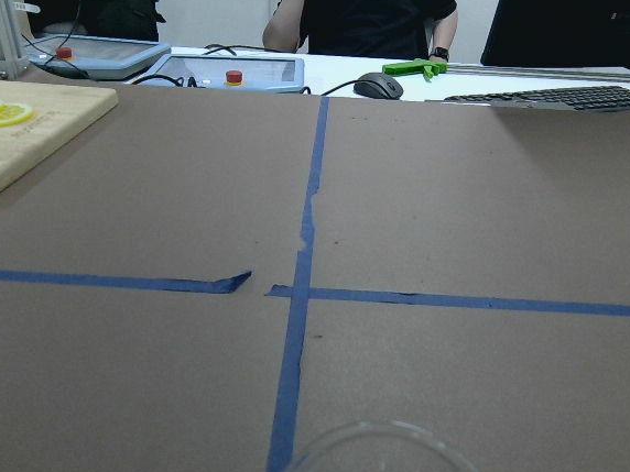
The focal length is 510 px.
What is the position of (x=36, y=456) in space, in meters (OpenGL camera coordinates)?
(-0.113, -0.090, -0.209)

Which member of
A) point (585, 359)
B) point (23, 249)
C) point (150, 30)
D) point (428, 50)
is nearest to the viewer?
point (585, 359)

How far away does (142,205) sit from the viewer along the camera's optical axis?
1.278ft

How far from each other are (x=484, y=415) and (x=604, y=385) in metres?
0.07

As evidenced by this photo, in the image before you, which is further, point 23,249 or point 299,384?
point 23,249

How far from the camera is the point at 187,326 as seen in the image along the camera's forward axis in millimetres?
278

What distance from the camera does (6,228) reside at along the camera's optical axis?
353 millimetres

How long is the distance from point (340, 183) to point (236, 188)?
0.09 m

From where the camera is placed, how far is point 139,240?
0.35 m

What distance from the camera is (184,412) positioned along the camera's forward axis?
23.0 centimetres

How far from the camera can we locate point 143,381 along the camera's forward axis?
0.24 m

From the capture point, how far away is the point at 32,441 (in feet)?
0.70

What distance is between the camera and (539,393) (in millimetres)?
247

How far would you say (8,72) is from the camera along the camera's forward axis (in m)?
0.61

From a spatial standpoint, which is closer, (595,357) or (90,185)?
(595,357)

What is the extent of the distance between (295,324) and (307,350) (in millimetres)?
21

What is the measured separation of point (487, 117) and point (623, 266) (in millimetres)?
306

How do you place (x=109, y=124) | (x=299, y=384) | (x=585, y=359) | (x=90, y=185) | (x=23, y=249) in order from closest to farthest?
(x=299, y=384)
(x=585, y=359)
(x=23, y=249)
(x=90, y=185)
(x=109, y=124)

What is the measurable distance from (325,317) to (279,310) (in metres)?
0.03

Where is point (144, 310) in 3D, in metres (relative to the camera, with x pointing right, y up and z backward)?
(-0.095, -0.042, -0.287)

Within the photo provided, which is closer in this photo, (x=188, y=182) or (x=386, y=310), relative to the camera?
(x=386, y=310)

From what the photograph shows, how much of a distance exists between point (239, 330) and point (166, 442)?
73 mm

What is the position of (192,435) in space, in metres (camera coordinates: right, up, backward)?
(-0.053, -0.086, -0.220)
